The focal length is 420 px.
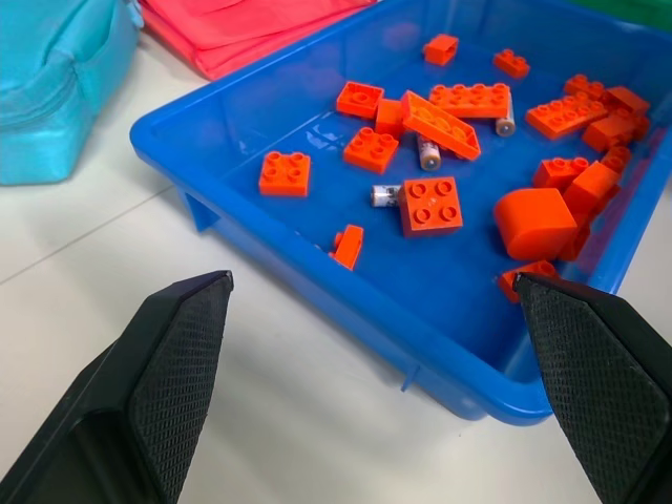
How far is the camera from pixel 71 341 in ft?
0.686

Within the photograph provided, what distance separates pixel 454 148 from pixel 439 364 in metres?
0.189

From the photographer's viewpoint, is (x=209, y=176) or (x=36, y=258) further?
(x=36, y=258)

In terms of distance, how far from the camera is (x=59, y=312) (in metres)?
0.219

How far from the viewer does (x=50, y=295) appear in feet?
0.738

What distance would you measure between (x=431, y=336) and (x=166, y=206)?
193mm

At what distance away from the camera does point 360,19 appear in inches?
11.96

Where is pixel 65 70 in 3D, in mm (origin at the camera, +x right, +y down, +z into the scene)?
(-166, -114, 254)

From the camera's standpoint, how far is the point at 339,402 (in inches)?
7.71

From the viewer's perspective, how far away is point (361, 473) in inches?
6.98

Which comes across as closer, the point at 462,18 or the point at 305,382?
the point at 305,382

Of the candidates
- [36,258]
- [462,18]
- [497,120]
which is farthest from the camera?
[462,18]

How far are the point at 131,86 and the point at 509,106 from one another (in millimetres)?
310

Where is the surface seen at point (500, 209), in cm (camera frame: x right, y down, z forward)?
(9.9, -2.6, 24.6)

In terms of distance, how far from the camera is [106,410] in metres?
0.055

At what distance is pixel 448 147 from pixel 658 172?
121 millimetres

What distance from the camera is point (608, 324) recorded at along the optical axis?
69mm

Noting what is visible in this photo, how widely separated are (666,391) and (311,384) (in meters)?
0.161

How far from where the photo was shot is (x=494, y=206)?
27.1cm

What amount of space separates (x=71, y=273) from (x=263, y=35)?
11.07 inches

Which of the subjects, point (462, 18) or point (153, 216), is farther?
point (462, 18)

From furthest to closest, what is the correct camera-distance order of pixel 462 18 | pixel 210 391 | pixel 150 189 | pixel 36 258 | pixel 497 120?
pixel 462 18, pixel 497 120, pixel 150 189, pixel 36 258, pixel 210 391

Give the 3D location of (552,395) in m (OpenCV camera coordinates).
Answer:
(0.046, 0.030, 0.086)
